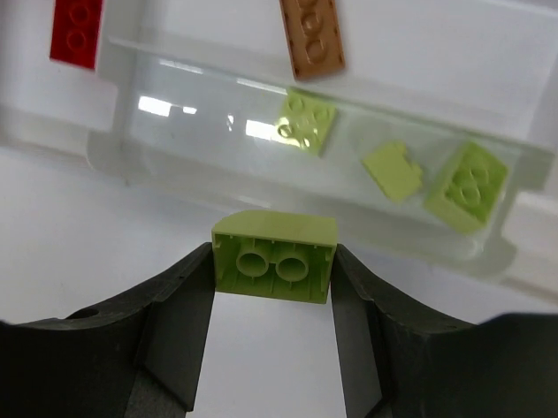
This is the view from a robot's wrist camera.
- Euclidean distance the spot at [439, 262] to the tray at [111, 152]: 237 mm
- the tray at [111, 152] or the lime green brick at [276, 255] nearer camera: The lime green brick
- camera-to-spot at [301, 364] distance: 262 mm
